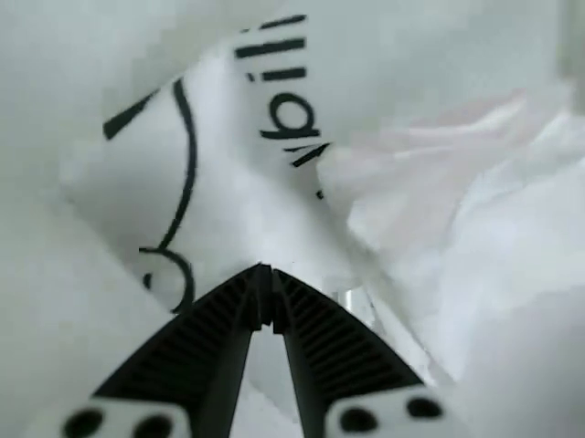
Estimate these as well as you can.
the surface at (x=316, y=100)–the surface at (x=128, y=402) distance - 10.4 centimetres
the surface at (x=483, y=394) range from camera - 20.5 centimetres
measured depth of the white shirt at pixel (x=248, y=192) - 14.8 centimetres
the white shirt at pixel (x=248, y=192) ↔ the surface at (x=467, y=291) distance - 9.9 centimetres
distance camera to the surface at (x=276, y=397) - 20.6 centimetres
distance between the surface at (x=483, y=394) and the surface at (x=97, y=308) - 18.6 centimetres
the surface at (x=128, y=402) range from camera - 7.6 centimetres
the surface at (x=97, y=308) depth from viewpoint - 17.9 centimetres
